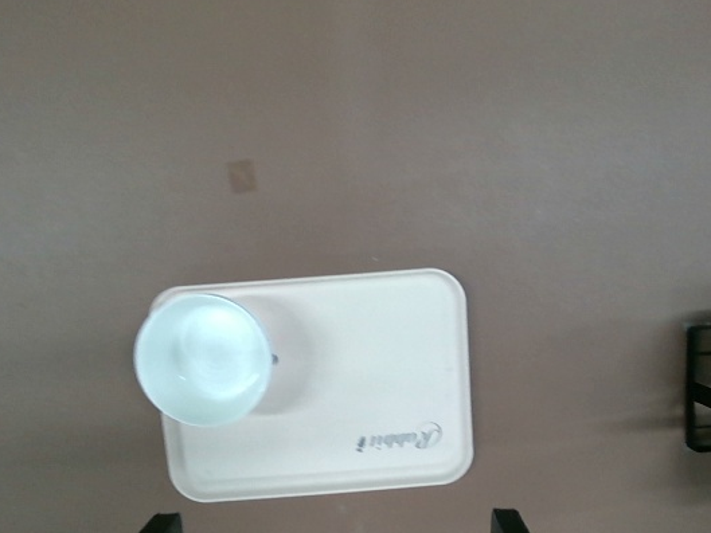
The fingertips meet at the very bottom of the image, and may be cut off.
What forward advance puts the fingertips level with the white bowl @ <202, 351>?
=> Approx. 34 cm.
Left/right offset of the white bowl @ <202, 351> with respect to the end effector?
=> Left: 15 cm.
